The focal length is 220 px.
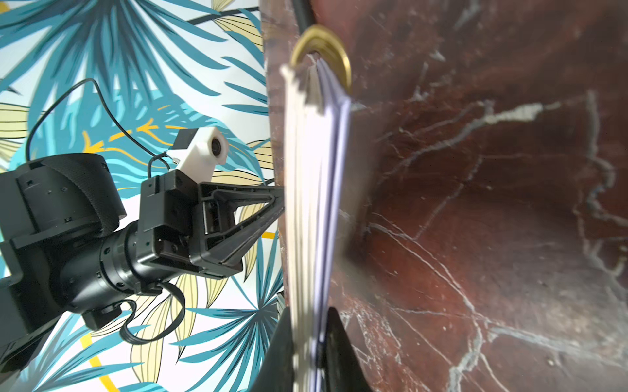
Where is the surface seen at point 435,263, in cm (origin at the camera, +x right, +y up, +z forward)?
(8.5, -4.4, 14.6)

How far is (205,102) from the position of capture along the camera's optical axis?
471 mm

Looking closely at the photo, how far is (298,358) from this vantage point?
7.0 cm

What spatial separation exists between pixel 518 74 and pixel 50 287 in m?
0.334

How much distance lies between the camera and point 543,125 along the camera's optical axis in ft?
0.307

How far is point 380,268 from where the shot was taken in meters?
0.195

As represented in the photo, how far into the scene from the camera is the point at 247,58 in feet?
1.646

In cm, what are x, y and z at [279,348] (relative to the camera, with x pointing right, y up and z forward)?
(-0.9, -4.6, 7.0)

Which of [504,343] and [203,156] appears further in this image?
[203,156]

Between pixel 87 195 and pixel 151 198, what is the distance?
0.073 meters

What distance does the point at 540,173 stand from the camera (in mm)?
96

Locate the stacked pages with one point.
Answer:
[313,203]

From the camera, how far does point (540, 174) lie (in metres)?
0.096

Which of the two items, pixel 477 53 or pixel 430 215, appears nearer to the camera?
pixel 477 53

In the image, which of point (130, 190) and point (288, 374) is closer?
point (288, 374)

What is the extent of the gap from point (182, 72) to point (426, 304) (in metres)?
0.545

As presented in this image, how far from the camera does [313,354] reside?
0.068m

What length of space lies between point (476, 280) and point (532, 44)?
0.109 meters
